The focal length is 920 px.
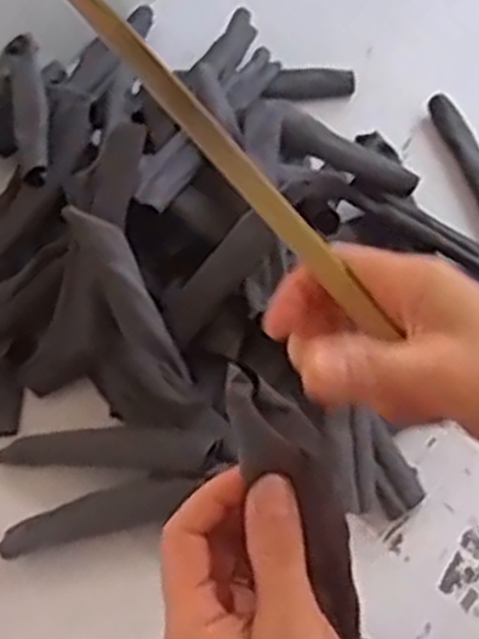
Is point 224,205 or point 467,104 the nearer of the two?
point 224,205

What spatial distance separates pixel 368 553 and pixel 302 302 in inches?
14.60

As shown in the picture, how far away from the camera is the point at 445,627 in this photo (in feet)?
2.259

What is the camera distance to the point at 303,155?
0.799 m

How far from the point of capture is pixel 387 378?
0.354 m

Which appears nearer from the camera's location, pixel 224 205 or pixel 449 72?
pixel 224 205

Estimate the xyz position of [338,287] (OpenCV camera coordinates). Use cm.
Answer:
(4.3, -1.4, 39.8)

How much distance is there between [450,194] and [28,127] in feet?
1.305

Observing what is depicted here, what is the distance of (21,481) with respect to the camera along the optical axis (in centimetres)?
75.4

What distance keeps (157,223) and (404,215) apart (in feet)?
0.749

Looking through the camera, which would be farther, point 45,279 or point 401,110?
point 401,110

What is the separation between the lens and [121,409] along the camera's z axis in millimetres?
771

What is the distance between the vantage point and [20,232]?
2.690 ft

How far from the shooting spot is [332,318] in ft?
1.350

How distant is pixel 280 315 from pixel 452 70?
0.614m

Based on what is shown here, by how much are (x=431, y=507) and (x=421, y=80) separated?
44.0 cm

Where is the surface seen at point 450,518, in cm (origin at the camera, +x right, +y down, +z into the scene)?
(16.3, 15.2, 72.5)

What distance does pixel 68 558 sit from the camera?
2.369 feet

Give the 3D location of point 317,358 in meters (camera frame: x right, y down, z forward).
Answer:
(0.029, 0.014, 0.350)

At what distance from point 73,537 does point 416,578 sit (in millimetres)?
260

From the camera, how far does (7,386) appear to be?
0.790m
